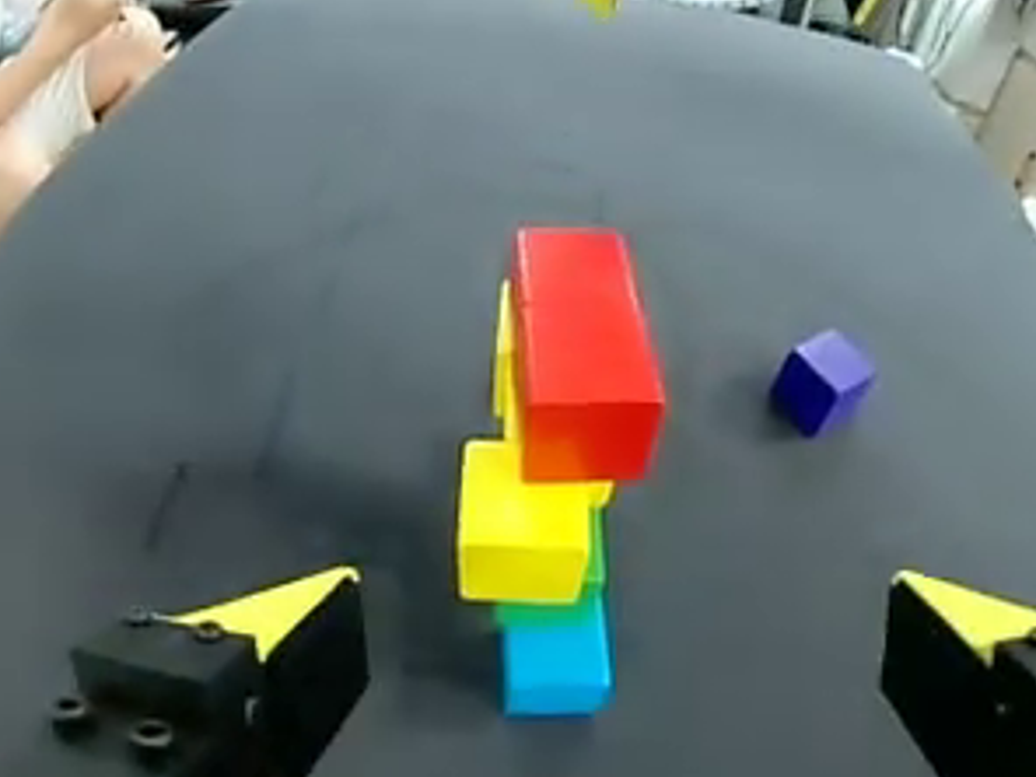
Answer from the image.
Prompt: To put a marker next to the purple cube seen at column 824, row 376 on the side farthest from the red cube seen at column 593, row 393, should it go on the right or left of the purple cube seen at column 824, row 376 in the photo?
Response: right

Prompt: Would a robot that believes the red cube seen at column 593, row 393 is further right than the purple cube seen at column 824, row 376 in this view be mistaken?
Response: yes

Prompt: Were the two exactly the same model, which would appear bigger in this gripper's view, the purple cube seen at column 824, row 376 or the yellow cube seen at column 523, row 533?
Response: the yellow cube

Prompt: If the red cube seen at column 593, row 393 were picked up and set down right beside the purple cube seen at column 824, row 376, would it have moved mostly away from the camera or toward the camera?
Response: away from the camera

